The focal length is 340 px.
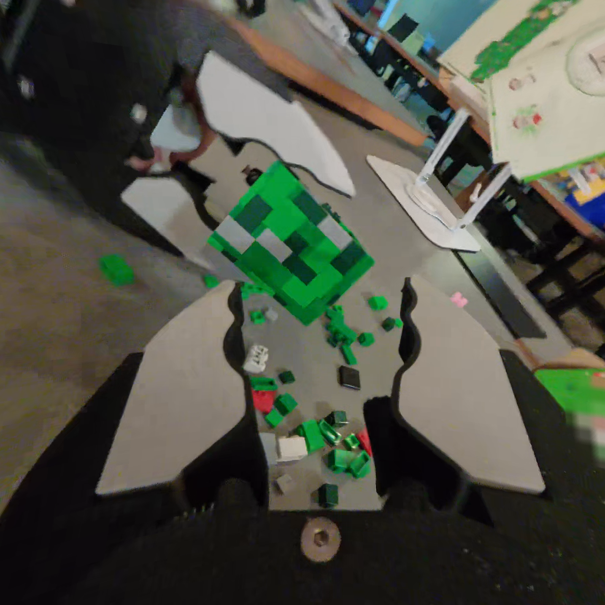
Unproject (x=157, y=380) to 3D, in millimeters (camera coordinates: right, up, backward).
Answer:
(-34, -19, -84)

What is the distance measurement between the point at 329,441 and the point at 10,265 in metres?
0.199

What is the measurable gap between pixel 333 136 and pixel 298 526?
0.620 m

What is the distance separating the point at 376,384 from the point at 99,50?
0.803 feet

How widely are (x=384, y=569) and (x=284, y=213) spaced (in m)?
0.134

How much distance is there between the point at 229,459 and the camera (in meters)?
0.070

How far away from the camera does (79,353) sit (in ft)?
0.582

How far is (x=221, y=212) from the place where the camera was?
30.2 cm

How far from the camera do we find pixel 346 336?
26.6 cm

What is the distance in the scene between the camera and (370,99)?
0.698 metres

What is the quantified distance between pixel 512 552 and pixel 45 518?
0.073 m

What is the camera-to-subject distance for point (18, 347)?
0.549ft

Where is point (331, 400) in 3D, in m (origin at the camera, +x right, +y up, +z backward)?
(0.021, -0.067, -0.229)

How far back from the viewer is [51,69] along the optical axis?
0.486 feet

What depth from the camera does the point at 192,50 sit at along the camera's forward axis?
14.9cm

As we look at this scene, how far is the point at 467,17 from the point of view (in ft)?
15.571

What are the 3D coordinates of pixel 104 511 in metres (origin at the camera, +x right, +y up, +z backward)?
(-0.033, -0.035, -0.059)

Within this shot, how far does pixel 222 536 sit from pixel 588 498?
6.1 centimetres
